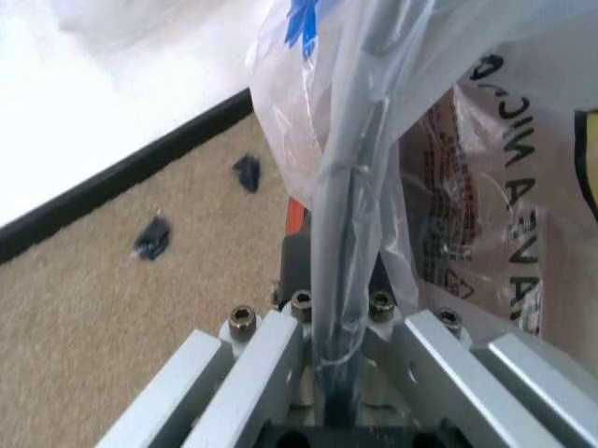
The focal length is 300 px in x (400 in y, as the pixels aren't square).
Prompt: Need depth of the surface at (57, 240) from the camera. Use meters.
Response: ~0.464 m

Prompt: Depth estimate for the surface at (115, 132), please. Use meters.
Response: ~0.437 m

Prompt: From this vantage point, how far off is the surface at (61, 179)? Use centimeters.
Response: ~42.8 cm

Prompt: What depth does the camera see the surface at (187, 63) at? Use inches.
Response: ~17.5 in

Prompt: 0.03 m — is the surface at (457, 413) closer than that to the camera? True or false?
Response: False

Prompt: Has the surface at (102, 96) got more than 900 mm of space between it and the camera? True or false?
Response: False

